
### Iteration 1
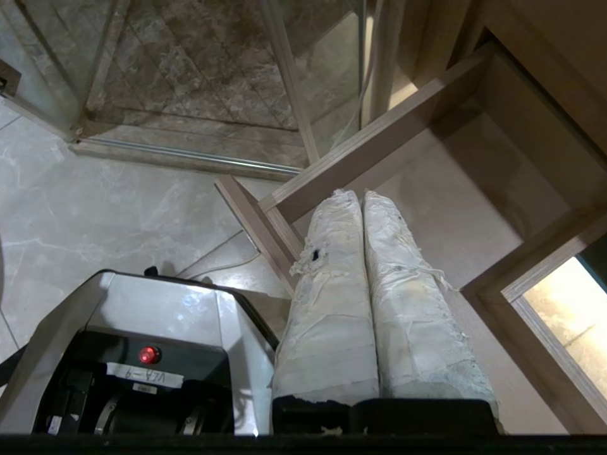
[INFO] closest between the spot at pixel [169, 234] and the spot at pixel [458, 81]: spot at pixel [458, 81]

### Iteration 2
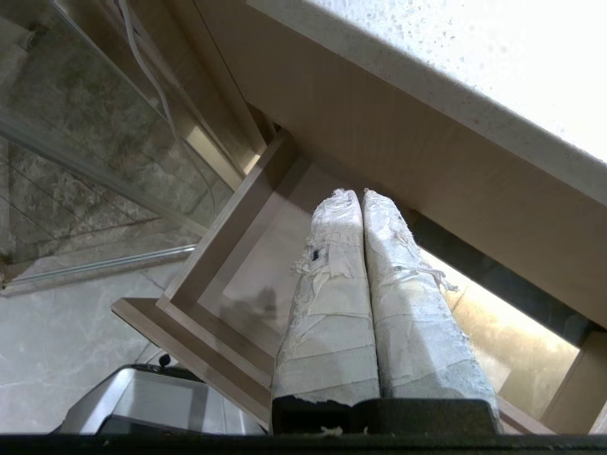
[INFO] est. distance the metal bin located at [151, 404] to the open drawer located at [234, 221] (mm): 386
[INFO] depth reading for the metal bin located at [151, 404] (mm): 785
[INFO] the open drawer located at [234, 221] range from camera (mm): 730

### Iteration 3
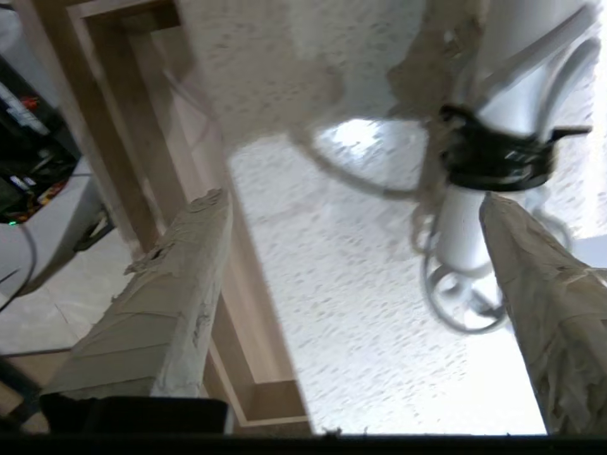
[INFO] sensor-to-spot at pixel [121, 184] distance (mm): 684
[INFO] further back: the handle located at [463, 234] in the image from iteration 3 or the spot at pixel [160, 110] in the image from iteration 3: spot at pixel [160, 110] in the image from iteration 3
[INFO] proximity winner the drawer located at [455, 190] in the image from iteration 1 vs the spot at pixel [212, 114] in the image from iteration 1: drawer located at [455, 190] in the image from iteration 1

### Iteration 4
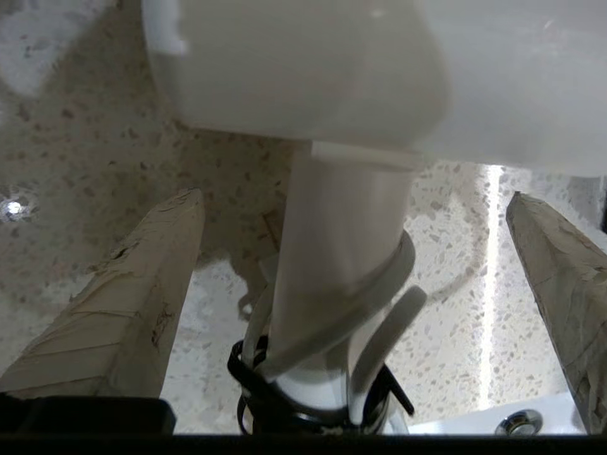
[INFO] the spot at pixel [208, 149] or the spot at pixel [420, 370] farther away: spot at pixel [420, 370]
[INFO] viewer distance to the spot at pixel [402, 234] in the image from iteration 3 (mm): 251
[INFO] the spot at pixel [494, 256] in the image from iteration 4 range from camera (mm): 178
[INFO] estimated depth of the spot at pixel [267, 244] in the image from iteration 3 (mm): 260
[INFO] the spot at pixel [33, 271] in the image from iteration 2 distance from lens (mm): 1072
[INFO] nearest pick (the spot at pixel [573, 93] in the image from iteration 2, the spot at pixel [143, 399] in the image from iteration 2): spot at pixel [573, 93] in the image from iteration 2
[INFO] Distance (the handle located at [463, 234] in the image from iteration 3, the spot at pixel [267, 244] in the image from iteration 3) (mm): 122
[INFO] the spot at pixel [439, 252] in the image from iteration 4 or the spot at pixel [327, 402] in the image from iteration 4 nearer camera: spot at pixel [327, 402] in the image from iteration 4
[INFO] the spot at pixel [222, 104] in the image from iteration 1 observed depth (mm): 953
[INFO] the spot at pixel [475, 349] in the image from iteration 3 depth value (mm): 287
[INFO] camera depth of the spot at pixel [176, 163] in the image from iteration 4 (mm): 148
